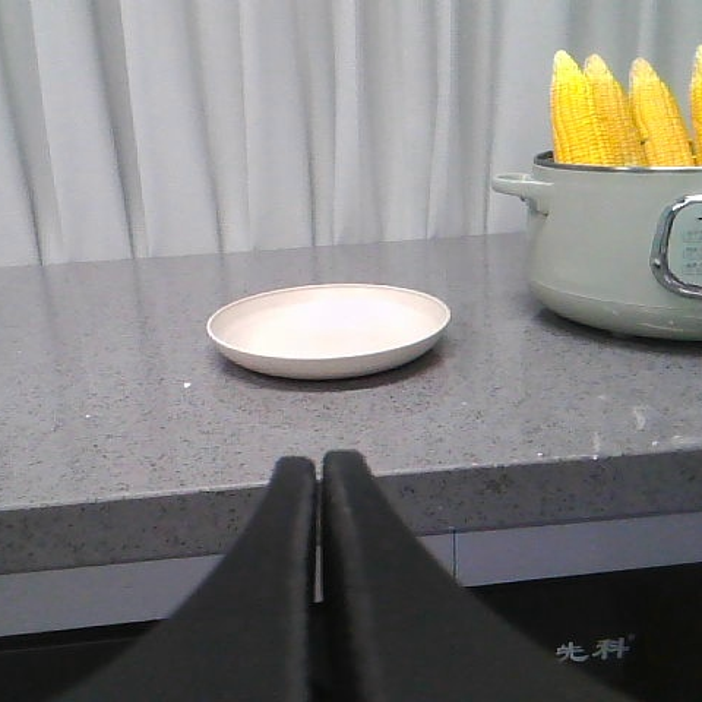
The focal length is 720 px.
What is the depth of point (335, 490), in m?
0.101
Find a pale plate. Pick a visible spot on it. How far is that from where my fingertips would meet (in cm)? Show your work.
Where the fingertips would meet: at (317, 500), depth ≈ 12.0 cm
Pale plate: at (340, 329), depth ≈ 62.6 cm
Ahead = object depth − fingertip depth = 62.6 − 12.0 = 50.6 cm
Right of the fingertips ≈ 2.1 cm
Down from the fingertips ≈ -2.2 cm
Total distance = √(ahead² + right² + down²) = √(50.6² + 2.1² + (-2.2)²) = 50.7 cm
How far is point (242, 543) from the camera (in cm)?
8.8
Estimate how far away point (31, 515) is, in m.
0.392
